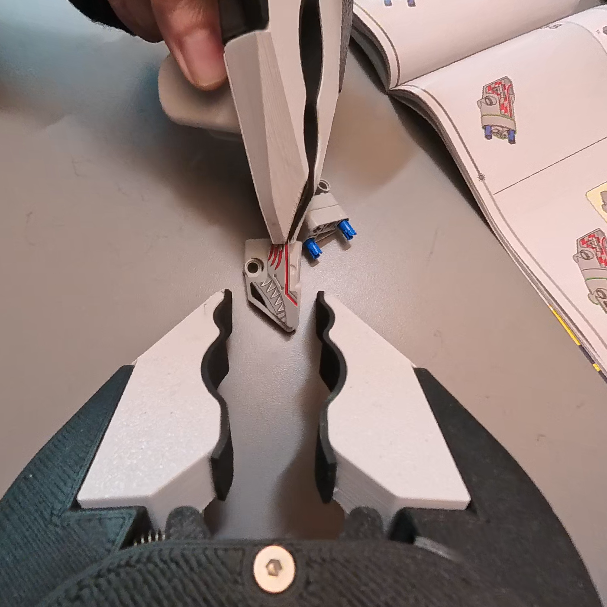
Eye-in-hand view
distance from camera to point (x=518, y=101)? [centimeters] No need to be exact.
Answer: ~19 cm
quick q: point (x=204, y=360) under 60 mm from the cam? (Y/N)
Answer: N
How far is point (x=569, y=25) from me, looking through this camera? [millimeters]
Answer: ~207 mm
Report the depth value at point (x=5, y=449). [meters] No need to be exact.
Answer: ~0.12 m
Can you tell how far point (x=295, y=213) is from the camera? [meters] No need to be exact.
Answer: ~0.14 m
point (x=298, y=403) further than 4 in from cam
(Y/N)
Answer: Y
